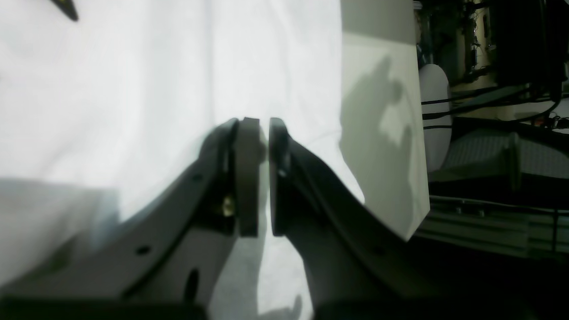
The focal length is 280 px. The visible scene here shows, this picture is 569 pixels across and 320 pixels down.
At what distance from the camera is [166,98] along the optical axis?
0.317 feet

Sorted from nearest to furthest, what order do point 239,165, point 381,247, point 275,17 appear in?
point 381,247, point 239,165, point 275,17

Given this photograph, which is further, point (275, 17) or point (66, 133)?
point (275, 17)

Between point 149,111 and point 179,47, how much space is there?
1.01 inches

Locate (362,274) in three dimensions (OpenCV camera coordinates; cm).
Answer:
(1.6, 2.3, 5.8)

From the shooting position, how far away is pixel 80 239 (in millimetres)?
82

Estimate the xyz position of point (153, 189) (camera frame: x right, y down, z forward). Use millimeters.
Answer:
(-46, 10, 96)

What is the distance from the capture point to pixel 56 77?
0.245 feet

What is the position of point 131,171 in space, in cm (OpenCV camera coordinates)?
(-5.0, 0.4, 9.0)

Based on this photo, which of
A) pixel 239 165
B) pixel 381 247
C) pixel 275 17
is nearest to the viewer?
pixel 381 247

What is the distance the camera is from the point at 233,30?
0.12m

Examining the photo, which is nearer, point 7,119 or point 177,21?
point 7,119

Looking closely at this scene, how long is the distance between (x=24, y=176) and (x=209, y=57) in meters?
0.07

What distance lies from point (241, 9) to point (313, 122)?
0.232ft

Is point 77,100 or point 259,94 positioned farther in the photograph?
point 259,94

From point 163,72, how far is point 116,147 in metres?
0.03

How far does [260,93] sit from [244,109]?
1.4cm

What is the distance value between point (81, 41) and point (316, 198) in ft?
0.27

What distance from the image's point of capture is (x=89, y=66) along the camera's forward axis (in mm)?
79

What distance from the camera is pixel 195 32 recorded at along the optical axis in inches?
4.02

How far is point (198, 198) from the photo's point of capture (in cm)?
7.4

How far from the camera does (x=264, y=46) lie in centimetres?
12.9

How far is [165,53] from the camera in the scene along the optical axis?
0.310 ft
